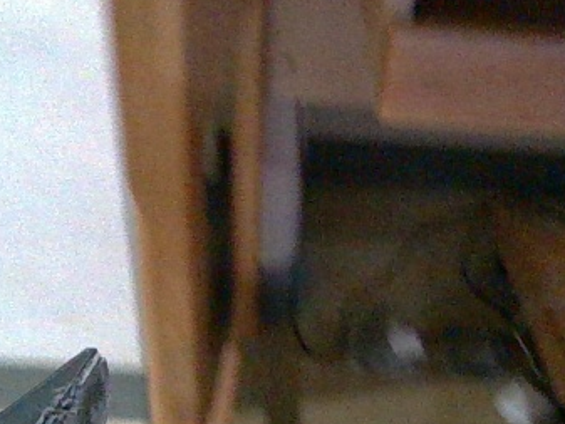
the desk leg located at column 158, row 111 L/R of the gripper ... left
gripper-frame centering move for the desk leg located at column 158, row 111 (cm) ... left: 9.1, down: 5.1
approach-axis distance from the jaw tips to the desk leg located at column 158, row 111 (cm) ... 26.9
